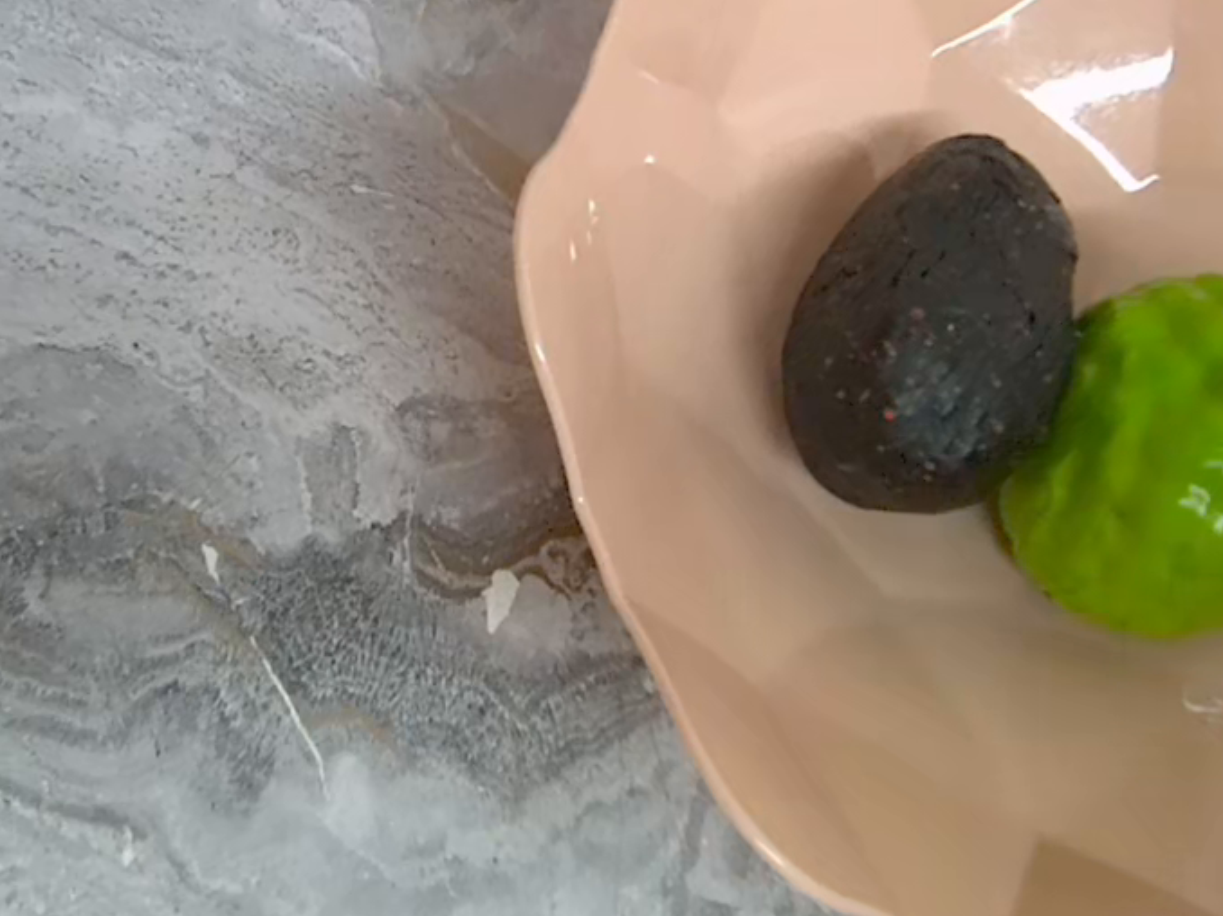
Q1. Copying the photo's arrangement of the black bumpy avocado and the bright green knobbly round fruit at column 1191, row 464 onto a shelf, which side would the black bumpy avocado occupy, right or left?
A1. left

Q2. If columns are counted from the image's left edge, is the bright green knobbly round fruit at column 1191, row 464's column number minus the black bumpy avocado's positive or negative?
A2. positive

